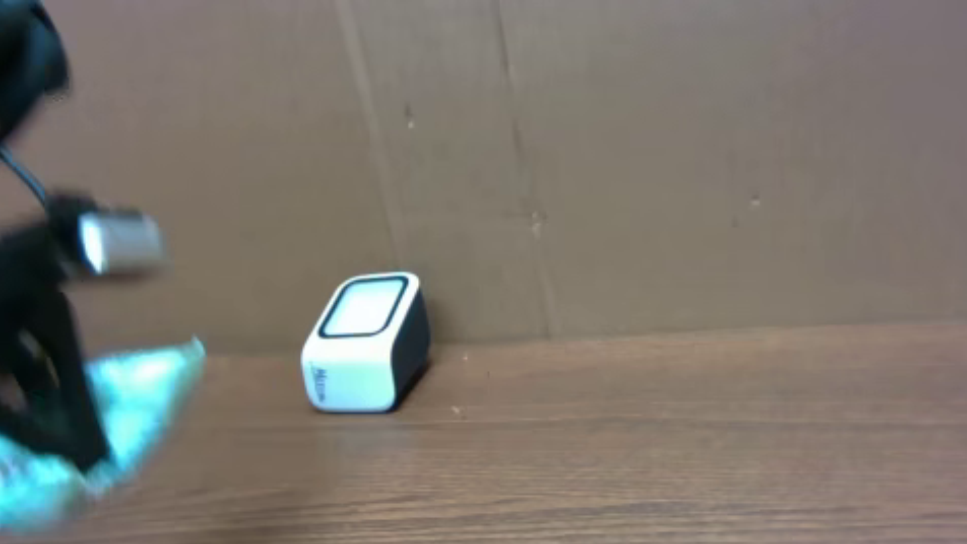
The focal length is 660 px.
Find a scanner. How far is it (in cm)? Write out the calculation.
Pixel: (366, 340)
Edges: (305, 343), (429, 343)
Size in the image = 429 - 305 = 124 px
Real size ≈ 11.4 cm
Depth = focal length · real size / size in the image = 660 · 11.4 / 124 = 60.7 cm
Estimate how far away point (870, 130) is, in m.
0.50
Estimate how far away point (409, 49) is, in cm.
57.4
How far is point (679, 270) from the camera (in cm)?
59.0
